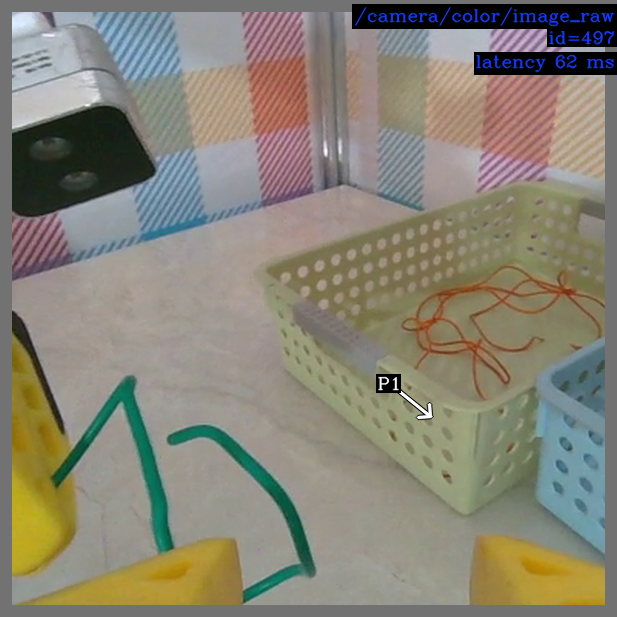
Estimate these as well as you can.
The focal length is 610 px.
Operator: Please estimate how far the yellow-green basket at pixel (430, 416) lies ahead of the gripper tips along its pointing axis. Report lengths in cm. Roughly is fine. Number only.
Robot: 19
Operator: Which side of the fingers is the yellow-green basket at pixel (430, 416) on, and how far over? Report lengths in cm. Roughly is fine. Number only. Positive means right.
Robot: 4
